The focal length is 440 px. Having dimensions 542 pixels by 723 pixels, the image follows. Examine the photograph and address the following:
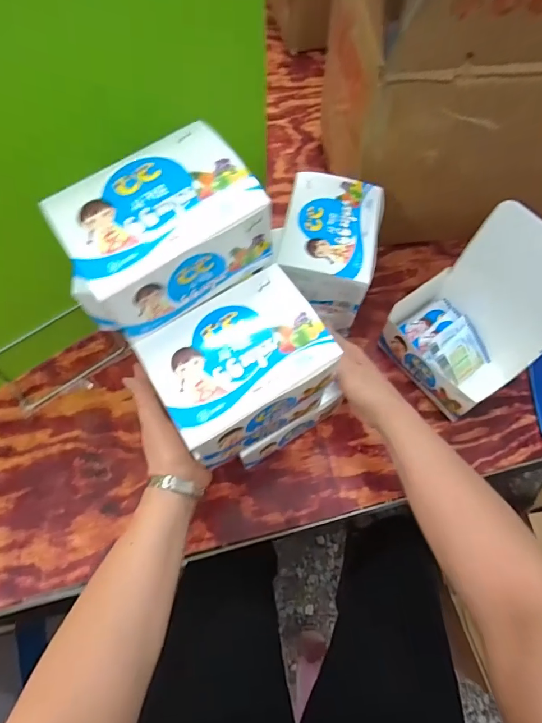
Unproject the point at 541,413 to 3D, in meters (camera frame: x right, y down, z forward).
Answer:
(0.336, 0.064, 0.543)

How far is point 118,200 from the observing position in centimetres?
32.1

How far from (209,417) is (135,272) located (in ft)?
0.392

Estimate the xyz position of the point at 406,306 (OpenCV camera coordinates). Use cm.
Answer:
(17.0, -6.9, 55.0)

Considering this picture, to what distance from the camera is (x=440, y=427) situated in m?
0.549

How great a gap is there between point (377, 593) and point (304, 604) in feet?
1.600

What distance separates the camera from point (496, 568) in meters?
0.327

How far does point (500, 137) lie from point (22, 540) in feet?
3.008

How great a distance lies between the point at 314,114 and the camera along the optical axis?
78.9 centimetres

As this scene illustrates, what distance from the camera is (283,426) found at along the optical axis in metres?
0.452

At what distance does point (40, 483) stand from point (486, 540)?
1.574ft

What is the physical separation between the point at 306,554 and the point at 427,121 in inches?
36.54

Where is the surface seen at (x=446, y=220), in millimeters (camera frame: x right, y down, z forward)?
(310, -248, 770)

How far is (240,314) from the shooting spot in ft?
1.196

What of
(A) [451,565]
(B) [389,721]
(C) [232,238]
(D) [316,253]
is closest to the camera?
(C) [232,238]

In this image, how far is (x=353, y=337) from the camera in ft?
2.008

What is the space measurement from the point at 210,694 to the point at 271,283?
1.797ft

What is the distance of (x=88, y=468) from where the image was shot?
1.740 feet

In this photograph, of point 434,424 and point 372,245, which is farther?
point 434,424

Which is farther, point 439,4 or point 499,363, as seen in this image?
point 499,363

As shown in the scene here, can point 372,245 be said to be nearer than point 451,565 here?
No

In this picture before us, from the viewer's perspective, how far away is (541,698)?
0.278 m

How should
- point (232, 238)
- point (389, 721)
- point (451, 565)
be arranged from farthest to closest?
point (389, 721) > point (451, 565) > point (232, 238)
